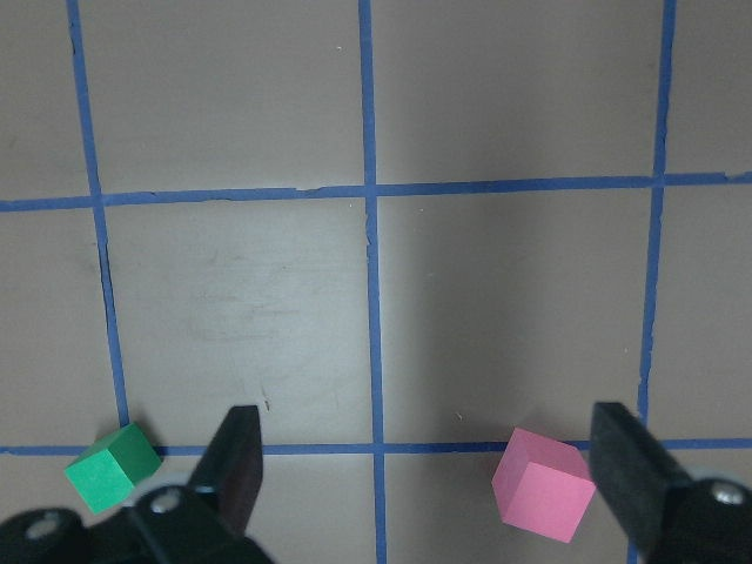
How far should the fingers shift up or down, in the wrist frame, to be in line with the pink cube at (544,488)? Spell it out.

down nineteen centimetres

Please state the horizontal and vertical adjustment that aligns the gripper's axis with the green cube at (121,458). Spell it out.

left twenty-five centimetres and down eighteen centimetres

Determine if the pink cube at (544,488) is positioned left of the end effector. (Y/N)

N

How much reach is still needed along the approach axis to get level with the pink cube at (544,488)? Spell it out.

twenty-six centimetres

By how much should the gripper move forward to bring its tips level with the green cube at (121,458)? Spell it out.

twenty-eight centimetres

